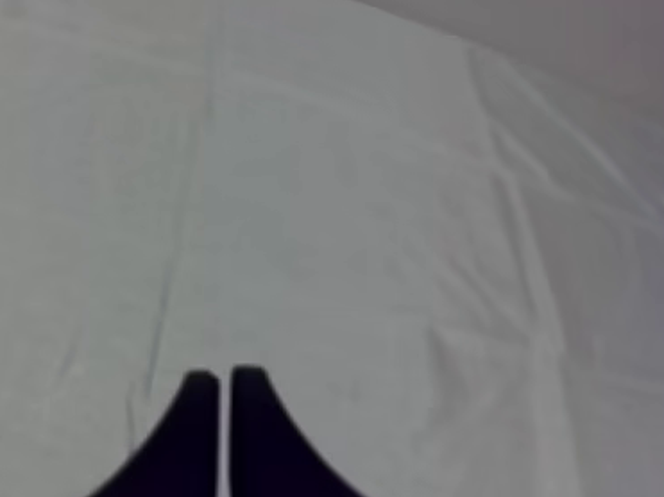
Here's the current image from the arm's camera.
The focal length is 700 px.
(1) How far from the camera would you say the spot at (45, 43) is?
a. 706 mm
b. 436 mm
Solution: b
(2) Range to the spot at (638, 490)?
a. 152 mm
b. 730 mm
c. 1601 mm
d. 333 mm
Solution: d
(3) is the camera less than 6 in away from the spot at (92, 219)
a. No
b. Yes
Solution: a
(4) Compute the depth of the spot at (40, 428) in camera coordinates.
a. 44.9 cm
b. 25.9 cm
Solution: b
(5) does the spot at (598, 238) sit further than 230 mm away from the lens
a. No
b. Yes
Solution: b
